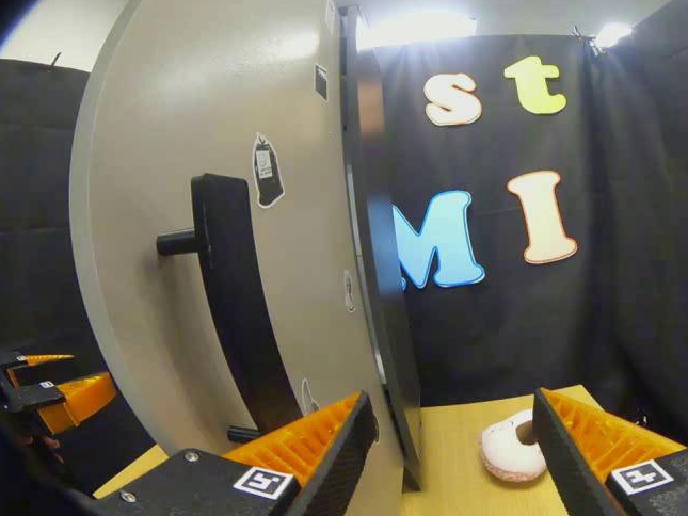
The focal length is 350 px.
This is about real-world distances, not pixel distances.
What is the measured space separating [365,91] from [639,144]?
805mm

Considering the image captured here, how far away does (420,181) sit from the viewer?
102.9cm

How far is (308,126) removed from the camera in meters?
0.321

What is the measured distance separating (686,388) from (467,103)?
1.221 meters

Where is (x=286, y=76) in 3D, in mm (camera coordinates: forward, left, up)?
(267, 65, 180)

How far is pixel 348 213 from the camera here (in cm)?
43.0

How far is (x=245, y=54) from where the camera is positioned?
201 millimetres

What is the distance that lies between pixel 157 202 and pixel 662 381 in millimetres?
1081

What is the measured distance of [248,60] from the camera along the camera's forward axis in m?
0.205

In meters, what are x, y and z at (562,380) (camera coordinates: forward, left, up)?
(0.809, -0.620, -0.436)

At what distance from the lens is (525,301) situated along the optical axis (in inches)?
34.44

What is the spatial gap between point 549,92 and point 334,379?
3.863 feet

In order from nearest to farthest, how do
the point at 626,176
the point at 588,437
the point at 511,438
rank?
the point at 588,437 → the point at 511,438 → the point at 626,176

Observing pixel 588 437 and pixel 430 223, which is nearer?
pixel 588 437

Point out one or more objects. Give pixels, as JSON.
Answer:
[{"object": "tall grey cabinet door", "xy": [213, 203]}]

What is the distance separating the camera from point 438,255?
0.973 m

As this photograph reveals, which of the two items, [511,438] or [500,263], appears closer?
[511,438]

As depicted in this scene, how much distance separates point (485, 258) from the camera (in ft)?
3.061
